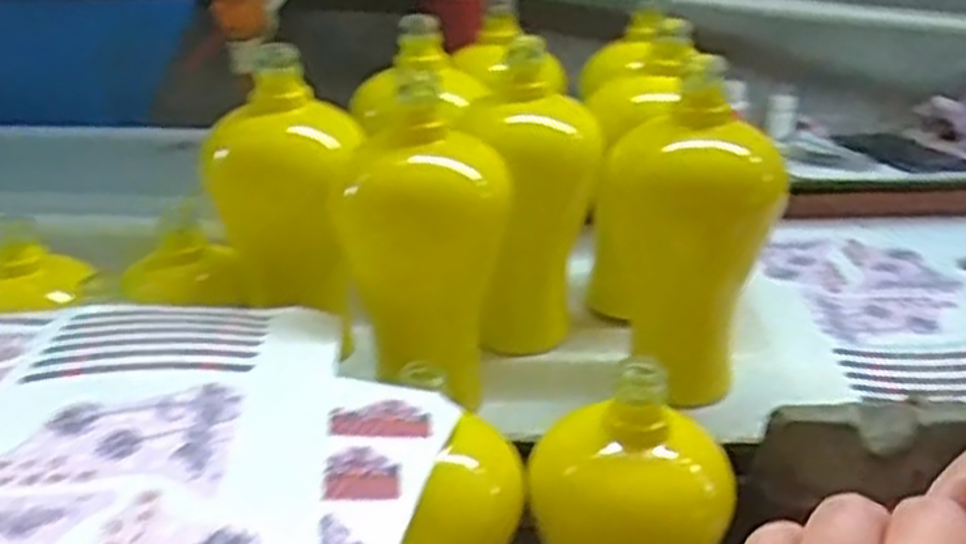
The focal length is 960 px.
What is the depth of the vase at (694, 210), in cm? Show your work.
Endpoints: (723, 59), (631, 353)
True span ≈ 19.3 cm
Apparent span = √((723 − 631)² + (353 − 59)²) = 308 px
Distance = focal length × true span / apparent span = 960 × 19.3 / 308 = 60.2 cm
